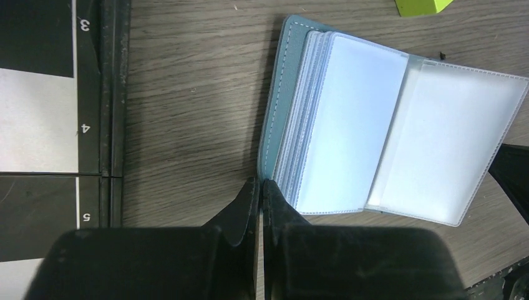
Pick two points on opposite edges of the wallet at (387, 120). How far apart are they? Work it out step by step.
Actual span ≈ 9.7 cm
Edges: (364, 209), (406, 53)
Apparent span = √((406 − 364)² + (209 − 53)²) = 162 px
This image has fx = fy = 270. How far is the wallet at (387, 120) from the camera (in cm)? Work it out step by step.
Depth = focal length × actual span / apparent span = 270 × 9.7 / 162 = 16.2 cm
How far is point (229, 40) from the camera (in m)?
0.127
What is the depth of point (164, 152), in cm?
13.3
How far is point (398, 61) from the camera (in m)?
0.149
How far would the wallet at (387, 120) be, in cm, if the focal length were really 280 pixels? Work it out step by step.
Depth = focal length × actual span / apparent span = 280 × 9.7 / 162 = 16.8 cm
